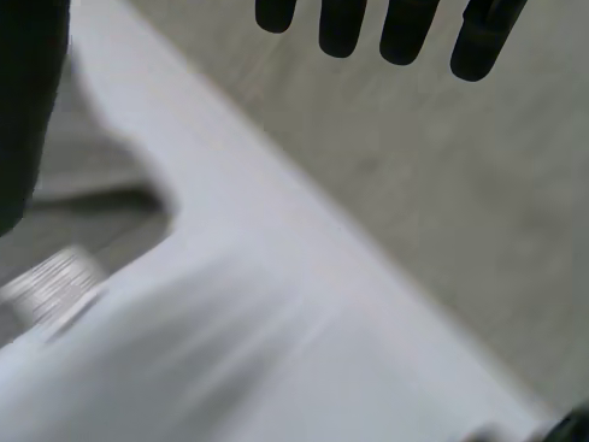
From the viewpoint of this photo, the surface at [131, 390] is 254 mm away.
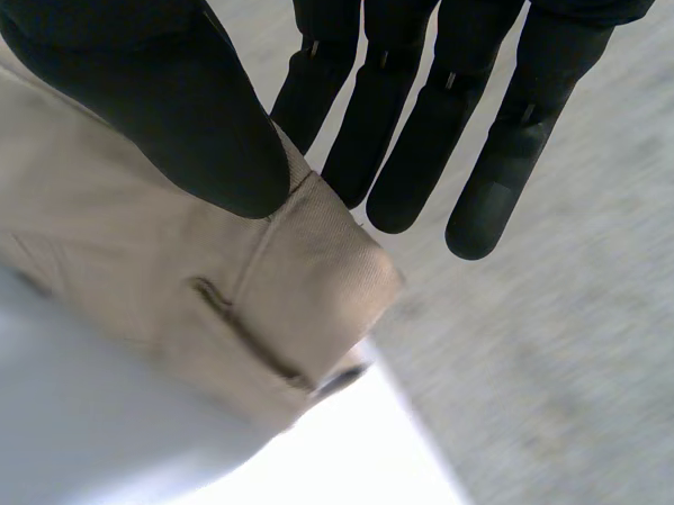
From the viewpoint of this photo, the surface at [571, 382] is 502 mm away.
